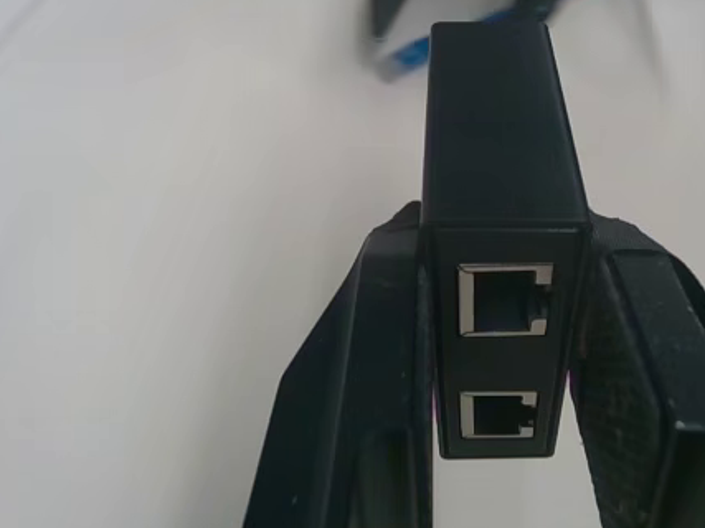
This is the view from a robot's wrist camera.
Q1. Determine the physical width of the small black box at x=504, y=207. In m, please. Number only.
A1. 0.018

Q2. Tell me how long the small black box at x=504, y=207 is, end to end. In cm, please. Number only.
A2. 7.1

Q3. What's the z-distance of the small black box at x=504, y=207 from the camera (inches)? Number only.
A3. 3.0

